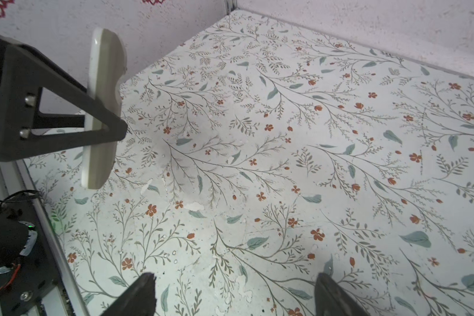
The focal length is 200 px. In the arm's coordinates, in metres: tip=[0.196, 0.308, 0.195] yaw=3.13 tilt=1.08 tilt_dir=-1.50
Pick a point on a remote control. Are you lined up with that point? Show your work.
Remote control: at (107, 67)
Spot straight below the gripper: (256, 304)
Gap right in the picture: about -0.094 m
Gap up in the picture: about 0.140 m
Picture right, in the arm's axes = (cos(yaw), sin(yaw)) = (cos(3.13), sin(3.13)) = (-1.000, 0.012)
Picture up, in the arm's axes = (-sin(yaw), cos(yaw)) = (-0.012, -1.000)
Move = gap right * picture right + gap up * picture up = -0.094 * (-1.000, 0.012) + 0.140 * (-0.012, -1.000) = (0.092, -0.141) m
New position = tip + move = (0.196, 0.308) + (0.092, -0.141) = (0.288, 0.167) m
Distance to move = sqrt(0.092^2 + (-0.141)^2) = 0.168 m
Lined up (within 0.02 m)? 0.168 >= 0.02, so no
